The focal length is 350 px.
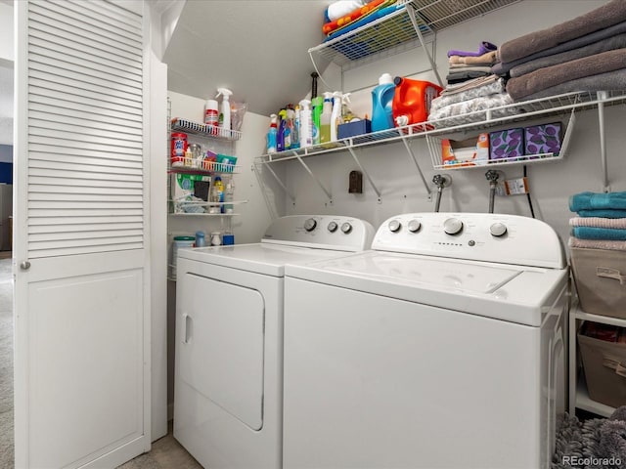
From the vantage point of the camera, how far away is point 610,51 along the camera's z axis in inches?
44.3

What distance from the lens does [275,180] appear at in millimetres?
2695

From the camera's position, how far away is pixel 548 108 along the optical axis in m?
1.42

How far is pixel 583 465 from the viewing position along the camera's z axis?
3.38 ft

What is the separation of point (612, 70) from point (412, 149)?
0.98 m

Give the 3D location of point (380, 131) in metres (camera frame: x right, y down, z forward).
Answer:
(0.35, -0.54, 1.82)

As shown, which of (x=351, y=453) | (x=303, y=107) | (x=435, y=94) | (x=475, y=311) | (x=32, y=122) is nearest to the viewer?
(x=475, y=311)

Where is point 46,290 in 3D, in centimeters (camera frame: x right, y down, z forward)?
(-116, 24, 152)

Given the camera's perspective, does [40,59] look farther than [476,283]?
Yes

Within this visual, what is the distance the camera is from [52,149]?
1.51 m

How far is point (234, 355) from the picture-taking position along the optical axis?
153 centimetres

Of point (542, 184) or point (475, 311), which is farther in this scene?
point (542, 184)

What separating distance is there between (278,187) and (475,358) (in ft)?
6.84

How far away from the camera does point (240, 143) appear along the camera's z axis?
2449mm

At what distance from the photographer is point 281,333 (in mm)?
1353

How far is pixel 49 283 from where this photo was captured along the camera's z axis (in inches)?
60.1

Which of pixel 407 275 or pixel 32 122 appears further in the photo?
pixel 32 122

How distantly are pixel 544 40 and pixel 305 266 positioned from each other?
45.7 inches

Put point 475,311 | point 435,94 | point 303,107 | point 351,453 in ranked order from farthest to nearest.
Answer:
point 303,107 > point 435,94 > point 351,453 > point 475,311

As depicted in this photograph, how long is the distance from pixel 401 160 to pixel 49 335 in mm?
1965

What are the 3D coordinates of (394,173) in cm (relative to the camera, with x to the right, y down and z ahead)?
(49, -37, 209)

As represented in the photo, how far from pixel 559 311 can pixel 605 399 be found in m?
0.46

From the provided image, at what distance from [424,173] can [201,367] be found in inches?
61.8
